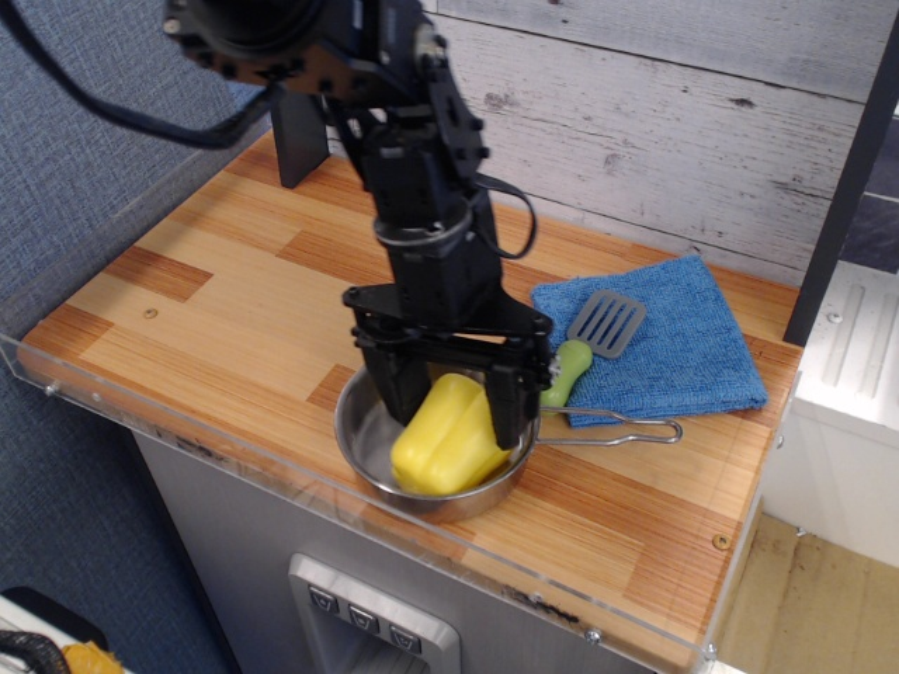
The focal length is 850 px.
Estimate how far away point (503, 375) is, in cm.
35.3
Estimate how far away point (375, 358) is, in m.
0.388
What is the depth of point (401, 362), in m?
0.398
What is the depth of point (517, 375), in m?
0.353
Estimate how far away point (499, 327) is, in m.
0.349
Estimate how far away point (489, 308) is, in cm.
36.2
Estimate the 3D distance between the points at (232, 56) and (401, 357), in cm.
18.7
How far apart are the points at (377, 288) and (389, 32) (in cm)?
14.5
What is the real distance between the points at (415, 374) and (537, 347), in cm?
8.1
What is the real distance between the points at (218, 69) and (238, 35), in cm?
3.8
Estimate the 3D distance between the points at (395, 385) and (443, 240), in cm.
9.2
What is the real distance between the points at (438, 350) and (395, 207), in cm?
7.5
